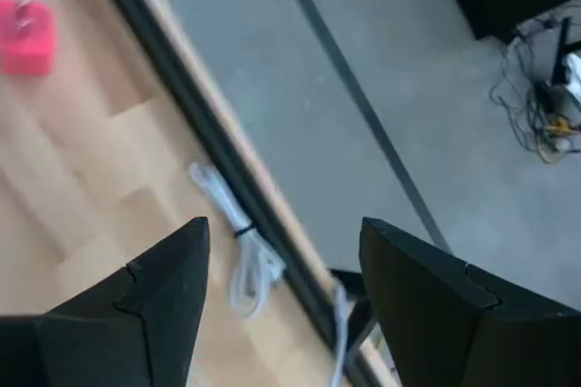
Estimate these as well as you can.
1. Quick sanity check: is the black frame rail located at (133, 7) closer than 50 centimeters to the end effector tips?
yep
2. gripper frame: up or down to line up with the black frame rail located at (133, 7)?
up
